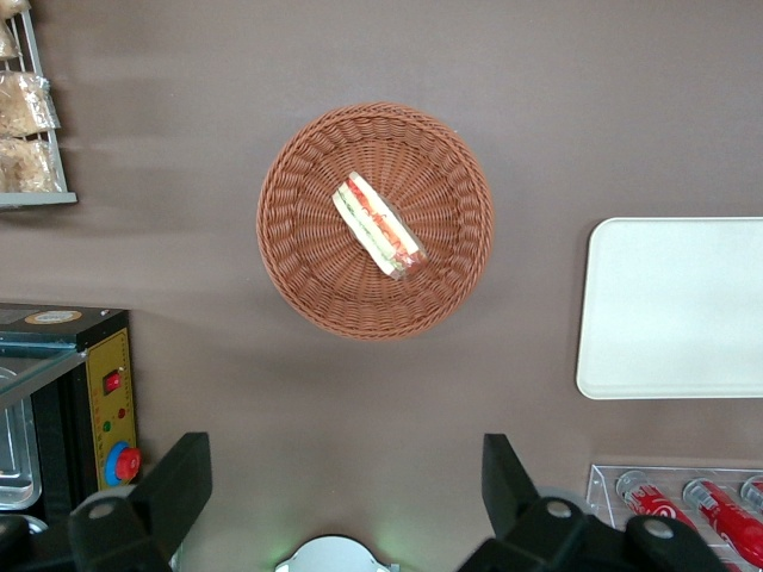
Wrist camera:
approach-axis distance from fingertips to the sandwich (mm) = 377
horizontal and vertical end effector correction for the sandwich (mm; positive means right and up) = 9, 66
